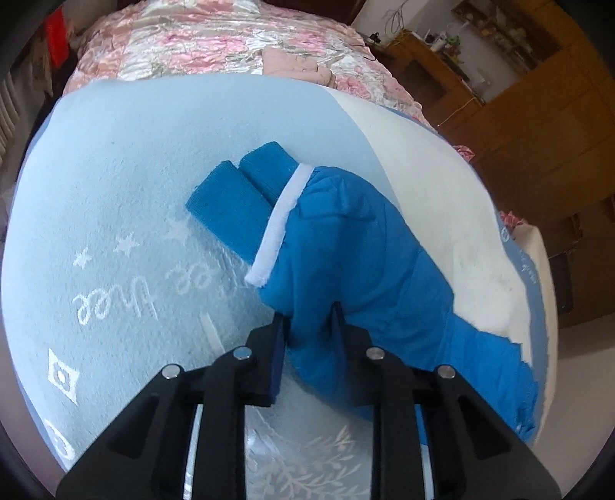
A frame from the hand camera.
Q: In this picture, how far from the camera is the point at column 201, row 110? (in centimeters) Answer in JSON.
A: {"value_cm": 14.9}
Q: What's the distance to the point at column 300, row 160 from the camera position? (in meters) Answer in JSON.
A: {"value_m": 0.174}
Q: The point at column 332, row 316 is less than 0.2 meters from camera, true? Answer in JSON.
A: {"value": true}
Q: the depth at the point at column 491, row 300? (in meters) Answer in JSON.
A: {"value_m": 0.266}
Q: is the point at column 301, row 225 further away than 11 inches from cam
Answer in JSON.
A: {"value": false}
